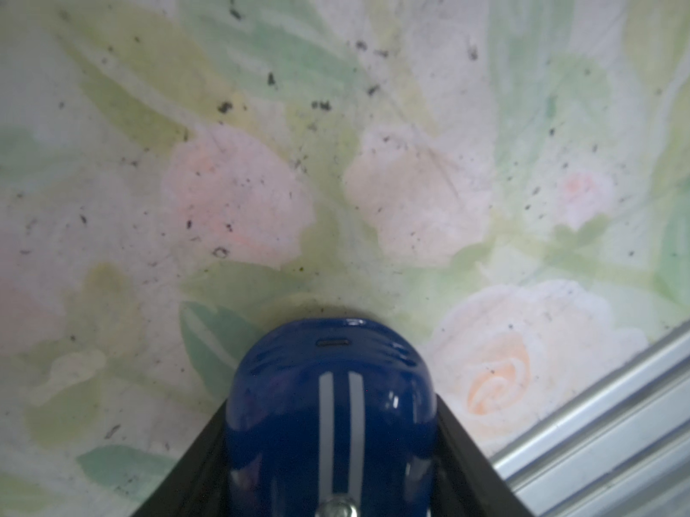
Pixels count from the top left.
Could you check if point column 406, row 278 is closer to the camera than 10 cm?
Answer: yes
Let me know the depth of point column 115, row 197. (Unit: centimeters)
Answer: 7.0 cm
Please tell me the depth of point column 466, row 78 as seen from the camera. (Unit: centimeters)
Answer: 7.1 cm
Going by depth from the camera, is point column 476, row 464 the nearer one relative to point column 650, row 215?
Answer: yes
